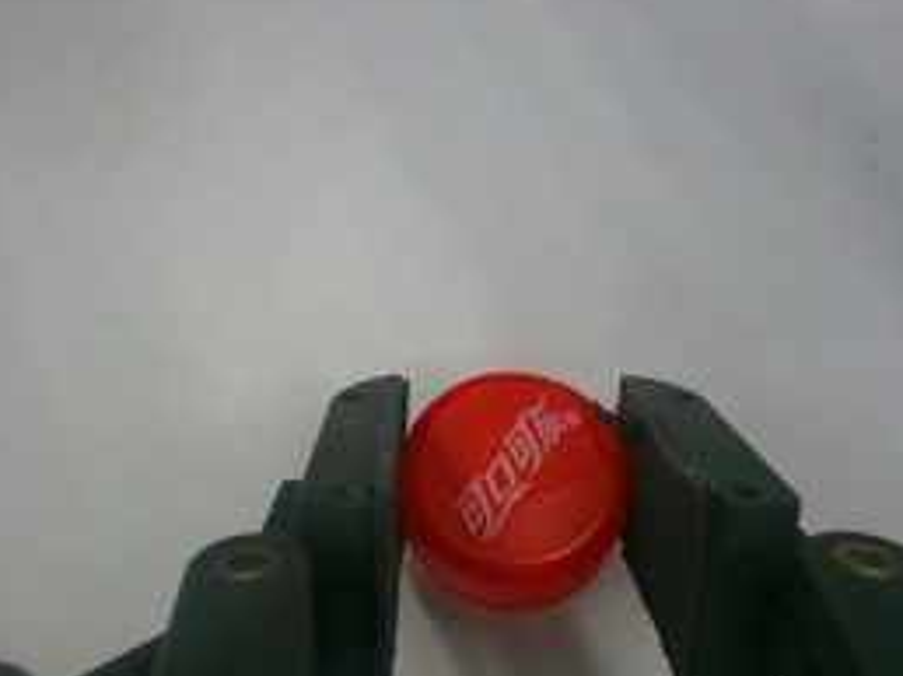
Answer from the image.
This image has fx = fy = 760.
**0.53in of clearance, enough for the red bottle cap near [516, 492]?**
No.

**How far off is the red bottle cap near [516, 492] from whoever took this picture?**
It's roughly 3.2in from the lens.

